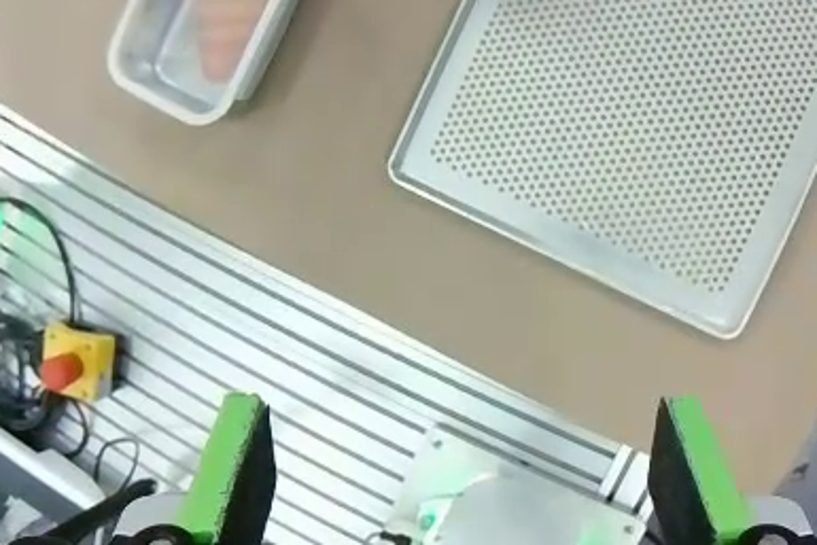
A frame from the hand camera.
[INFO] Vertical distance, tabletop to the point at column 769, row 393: 0.000 m
